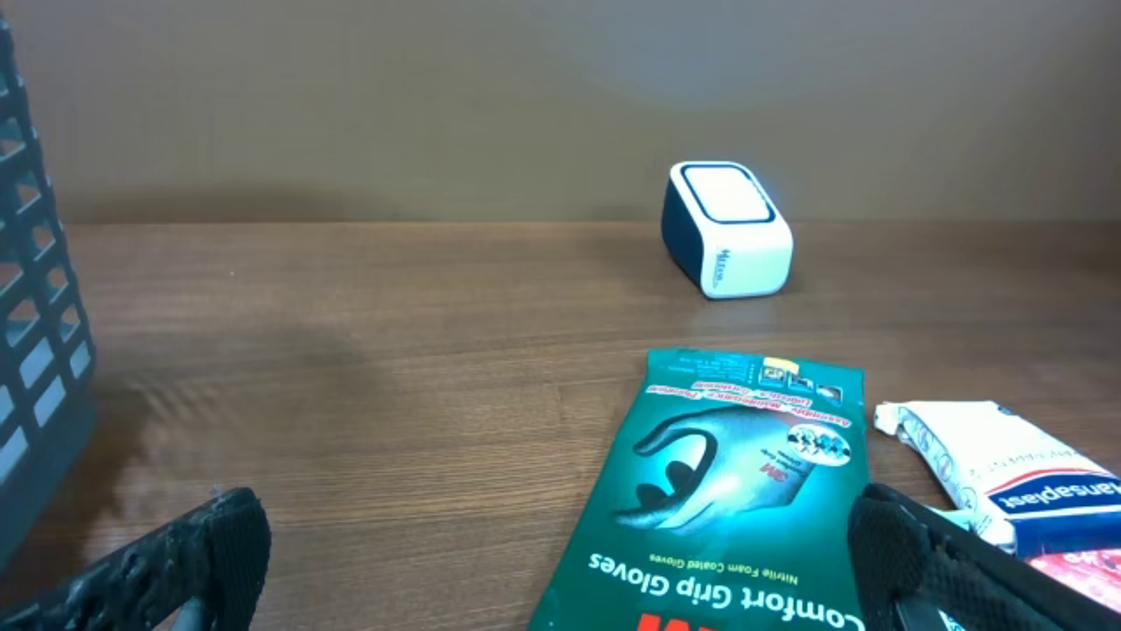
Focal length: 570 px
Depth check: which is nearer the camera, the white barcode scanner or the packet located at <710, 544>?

packet

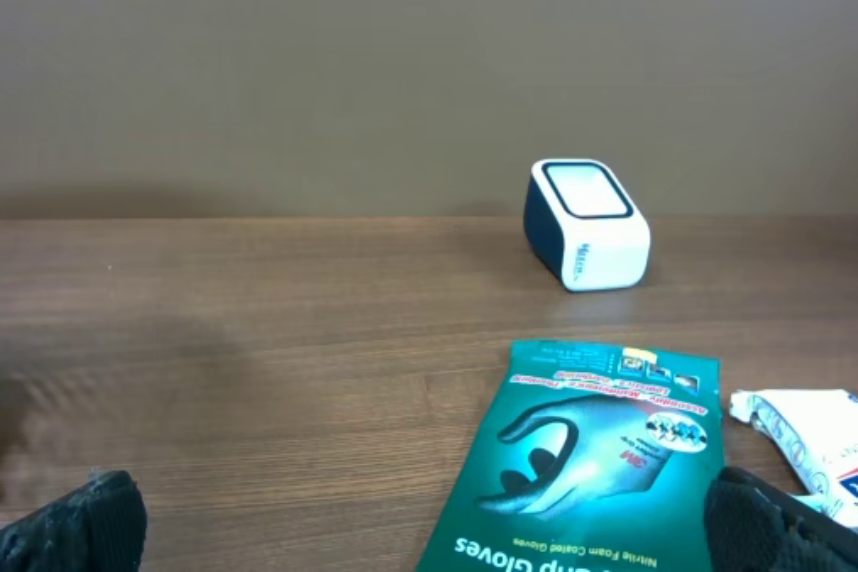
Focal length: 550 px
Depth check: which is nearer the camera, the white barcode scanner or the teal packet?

teal packet

